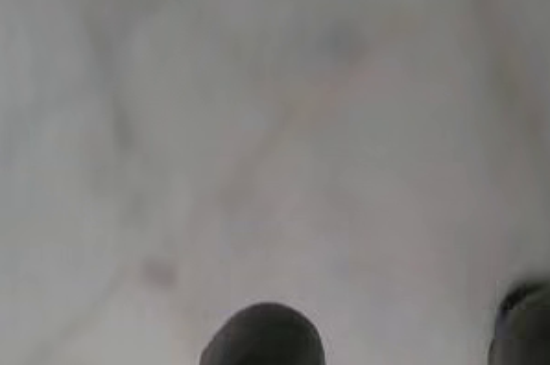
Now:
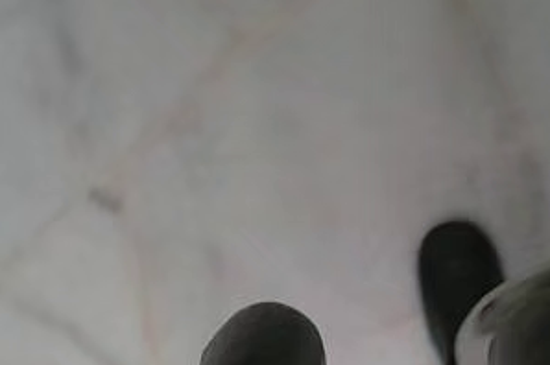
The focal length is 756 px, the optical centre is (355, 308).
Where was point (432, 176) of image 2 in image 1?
[480, 245]
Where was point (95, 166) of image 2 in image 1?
[147, 241]
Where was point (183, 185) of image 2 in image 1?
[234, 258]
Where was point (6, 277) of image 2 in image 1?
[60, 350]
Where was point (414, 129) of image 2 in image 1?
[461, 201]
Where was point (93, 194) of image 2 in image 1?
[145, 268]
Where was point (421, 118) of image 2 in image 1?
[468, 190]
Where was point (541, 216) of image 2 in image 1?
out of view
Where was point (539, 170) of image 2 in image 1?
out of view
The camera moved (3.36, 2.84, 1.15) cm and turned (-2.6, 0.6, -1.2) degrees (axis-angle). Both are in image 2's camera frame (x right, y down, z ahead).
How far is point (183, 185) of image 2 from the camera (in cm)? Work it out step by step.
Same point in image 1: (234, 258)
Lens distortion: small
Without the rotation = (234, 258) rotated by (2.6, -0.6, 1.2) degrees = (227, 221)
Disparity in x = 227 - 183 = 44 px
Pixels from centre = 227 - 355 = -128 px
Depth = (focal length * move right - pixels from centre * move ahead) / disparity = (756 * 3.36 - (-128) * 1.15) / 44 = (2540.16 - (-147.2)) / 44 = 2687.36 / 44 = 61.1 cm
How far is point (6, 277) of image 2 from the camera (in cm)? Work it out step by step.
Same point in image 1: (60, 350)
Lens distortion: small
Without the rotation = (60, 350) rotated by (2.6, -0.6, 1.2) degrees = (51, 309)
Disparity in x = 51 - 6 = 45 px
Pixels from centre = 51 - 355 = -304 px
Depth = (focal length * move right - pixels from centre * move ahead) / disparity = (756 * 3.36 - (-304) * 1.15) / 45 = (2540.16 - (-349.6)) / 45 = 2889.76 / 45 = 64.2 cm
